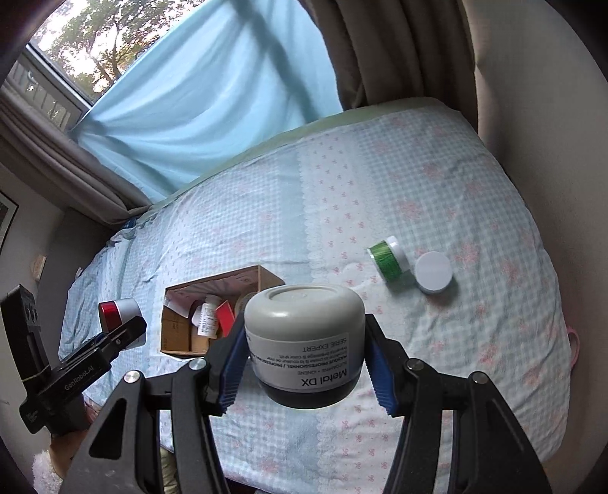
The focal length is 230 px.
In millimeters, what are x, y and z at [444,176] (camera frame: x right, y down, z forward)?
(304, -183, 418)

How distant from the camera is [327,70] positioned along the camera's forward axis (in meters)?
0.65

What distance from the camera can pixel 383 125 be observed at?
535mm

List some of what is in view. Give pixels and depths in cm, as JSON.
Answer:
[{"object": "grey tub", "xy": [304, 342], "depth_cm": 7.8}, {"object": "cover", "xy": [494, 342], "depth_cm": 27.0}]

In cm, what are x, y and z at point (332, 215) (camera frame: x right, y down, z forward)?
(6.2, -10.0, 50.6)

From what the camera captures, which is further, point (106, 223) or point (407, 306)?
point (106, 223)

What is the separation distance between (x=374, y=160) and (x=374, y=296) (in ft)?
1.08

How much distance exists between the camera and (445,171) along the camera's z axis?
0.42 metres

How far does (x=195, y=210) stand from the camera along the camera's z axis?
29.90 inches

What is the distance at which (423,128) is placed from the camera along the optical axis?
48.2 centimetres

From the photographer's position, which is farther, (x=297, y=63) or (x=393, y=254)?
(x=297, y=63)

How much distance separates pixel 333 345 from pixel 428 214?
0.42 meters

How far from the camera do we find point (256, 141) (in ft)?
3.12

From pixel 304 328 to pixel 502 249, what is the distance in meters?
0.44

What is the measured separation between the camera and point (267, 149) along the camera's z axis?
0.71 meters

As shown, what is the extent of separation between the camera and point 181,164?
1014 mm

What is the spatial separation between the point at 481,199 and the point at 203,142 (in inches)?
42.95

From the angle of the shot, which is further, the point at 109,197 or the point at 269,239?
the point at 109,197
